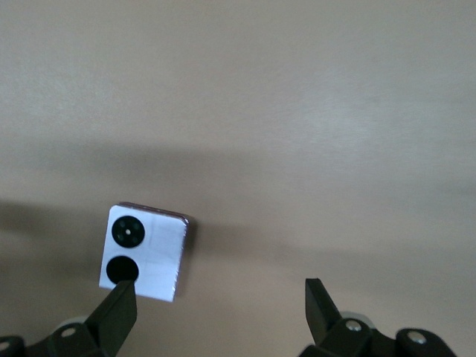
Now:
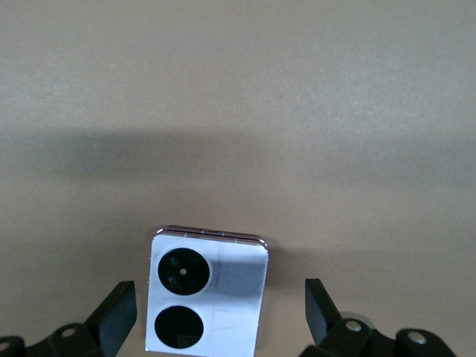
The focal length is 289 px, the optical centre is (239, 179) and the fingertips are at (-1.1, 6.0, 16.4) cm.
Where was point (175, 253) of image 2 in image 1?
[123, 219]
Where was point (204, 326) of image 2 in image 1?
[139, 272]
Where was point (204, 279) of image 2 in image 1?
[141, 238]
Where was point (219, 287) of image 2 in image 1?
[151, 245]
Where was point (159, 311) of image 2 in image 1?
[110, 258]
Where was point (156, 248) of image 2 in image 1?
[112, 214]
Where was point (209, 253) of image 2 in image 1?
[146, 221]
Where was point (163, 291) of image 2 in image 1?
[114, 244]
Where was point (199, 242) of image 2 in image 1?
[140, 213]
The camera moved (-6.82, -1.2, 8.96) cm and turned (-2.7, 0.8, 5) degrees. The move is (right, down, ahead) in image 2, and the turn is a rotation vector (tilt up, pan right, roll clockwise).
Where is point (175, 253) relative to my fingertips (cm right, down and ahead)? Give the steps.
In image 1: (123, 219)
Lens distortion: small
With the camera's turn undone = (123, 219) rotated by (2.7, -0.8, -5) degrees = (122, 216)
Shift in x = 122 - 175 = -53 px
Pixels from centre = 122 - 239 = -117 px
Depth = (focal length * move right - pixels from centre * move ahead) / shift = (289 * (-6.82) - (-117) * 8.96) / (-53) = (-1970.98 - (-1048.32)) / (-53) = -922.66 / (-53) = 17.4 cm
Right of the camera = (x - centre x) * depth / focal length = (175 - 239) * 17.4 / 289 = -3.9 cm
Down from the camera = (y - centre y) * depth / focal length = (253 - 179) * 17.4 / 289 = 4.5 cm
Offset = (right, down, depth) - fingertips = (-3.9, 4.5, 17.4) - (-1.1, 6.0, 16.4) = (-2.8, -1.5, 1.0) cm
Is that point where the fingertips would close? maybe
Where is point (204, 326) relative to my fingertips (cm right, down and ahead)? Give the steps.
In image 1: (139, 272)
Lens distortion: small
With the camera's turn undone = (139, 272) rotated by (2.7, -0.8, -5) degrees = (144, 266)
Shift in x = 144 - 204 = -60 px
Pixels from centre = 144 - 239 = -95 px
Depth = (focal length * move right - pixels from centre * move ahead) / shift = (289 * (-6.82) - (-95) * 8.96) / (-60) = (-1970.98 - (-851.2)) / (-60) = -1119.78 / (-60) = 18.7 cm
Right of the camera = (x - centre x) * depth / focal length = (204 - 239) * 18.7 / 289 = -2.3 cm
Down from the camera = (y - centre y) * depth / focal length = (326 - 179) * 18.7 / 289 = 9.5 cm
Offset = (right, down, depth) - fingertips = (-2.3, 9.5, 18.7) - (-1.1, 6.0, 16.4) = (-1.2, 3.5, 2.3) cm
Is that point where the fingertips would close? no
